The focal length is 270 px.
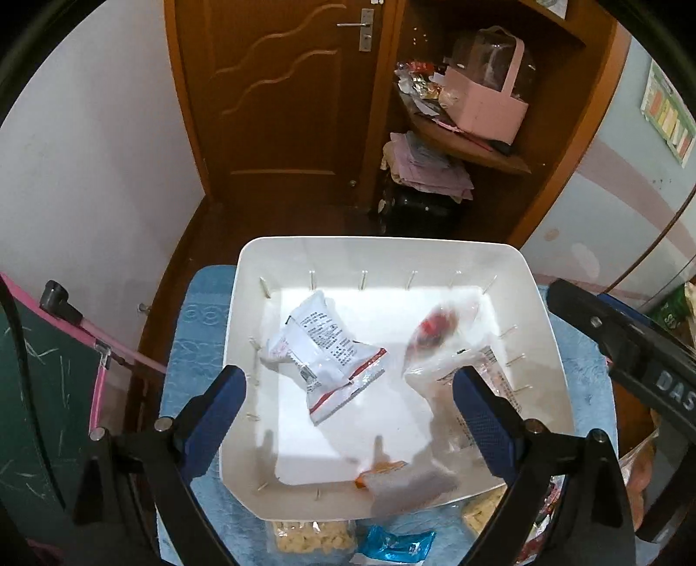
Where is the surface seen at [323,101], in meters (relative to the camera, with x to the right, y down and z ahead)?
(-0.089, -0.795, 0.885)

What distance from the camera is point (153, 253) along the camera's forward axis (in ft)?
3.00

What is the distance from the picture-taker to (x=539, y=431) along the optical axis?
60 mm

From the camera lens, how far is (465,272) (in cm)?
31.2

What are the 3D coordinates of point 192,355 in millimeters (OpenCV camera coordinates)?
(-179, 70, 271)

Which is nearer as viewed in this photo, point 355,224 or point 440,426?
point 440,426

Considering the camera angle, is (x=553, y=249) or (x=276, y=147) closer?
(x=553, y=249)

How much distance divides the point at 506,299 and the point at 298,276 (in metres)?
0.26

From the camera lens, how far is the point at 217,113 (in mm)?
893

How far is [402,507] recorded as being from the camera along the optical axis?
145 millimetres

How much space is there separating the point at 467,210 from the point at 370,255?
0.76 m

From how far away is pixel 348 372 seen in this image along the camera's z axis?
0.23 m

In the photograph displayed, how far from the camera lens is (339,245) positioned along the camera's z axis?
263 mm

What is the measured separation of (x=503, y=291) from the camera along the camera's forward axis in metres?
0.30

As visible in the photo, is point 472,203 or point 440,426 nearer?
point 440,426

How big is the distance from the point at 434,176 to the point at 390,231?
0.920ft

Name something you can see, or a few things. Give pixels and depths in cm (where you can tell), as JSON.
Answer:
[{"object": "blue packet", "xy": [396, 544]}, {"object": "white bin", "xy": [379, 246], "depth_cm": 26.8}, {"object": "green chalkboard", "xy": [39, 383]}]

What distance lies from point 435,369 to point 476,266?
14.1 cm
